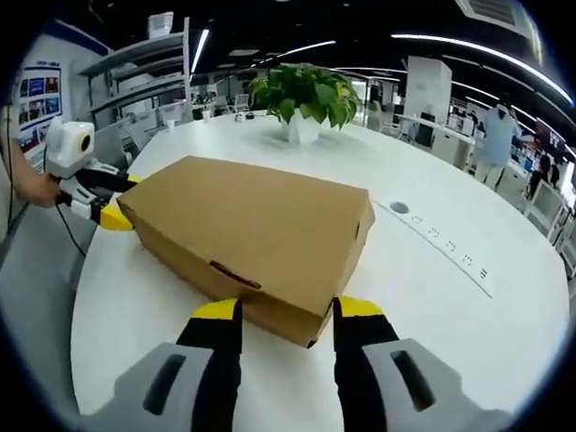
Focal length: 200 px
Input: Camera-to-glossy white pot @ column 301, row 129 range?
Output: 62.2 centimeters.
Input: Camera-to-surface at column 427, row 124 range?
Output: 223.3 centimeters.
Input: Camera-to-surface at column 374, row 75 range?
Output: 442.5 centimeters.
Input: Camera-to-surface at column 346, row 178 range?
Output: 42.9 centimeters.
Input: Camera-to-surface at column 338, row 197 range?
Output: 17.6 centimeters.
